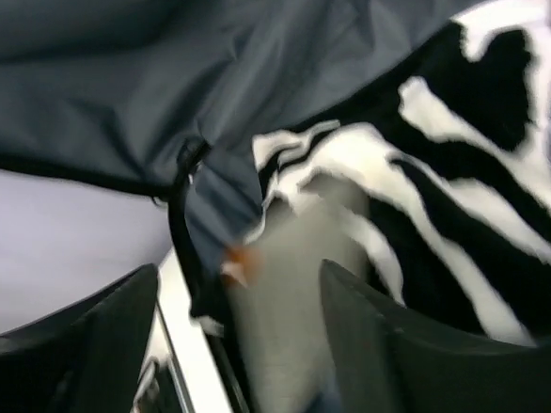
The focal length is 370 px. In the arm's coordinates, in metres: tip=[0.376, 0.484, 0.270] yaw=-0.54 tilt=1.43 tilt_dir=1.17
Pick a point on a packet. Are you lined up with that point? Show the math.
Packet: pixel (297, 303)
Where the gripper would land if lowered vertically: (384, 320)
Offset right in the image ≈ -0.060 m
Offset up in the image ≈ 0.022 m
Image right, in the arm's axes = (cos(yaw), sin(yaw)) = (cos(-0.54), sin(-0.54)) = (0.858, -0.514)
Image up, in the arm's axes = (-sin(yaw), cos(yaw)) = (0.514, 0.858)
Move = offset right × image right + offset up × image up = -0.060 × (0.858, -0.514) + 0.022 × (0.514, 0.858) = (-0.040, 0.050) m
New position = tip + move = (0.376, 0.484) + (-0.040, 0.050) = (0.336, 0.534) m
Distance to move = √((-0.040)² + 0.050²) = 0.064 m
Lined up (within 0.02 m)? 0.064 ≥ 0.02, so no
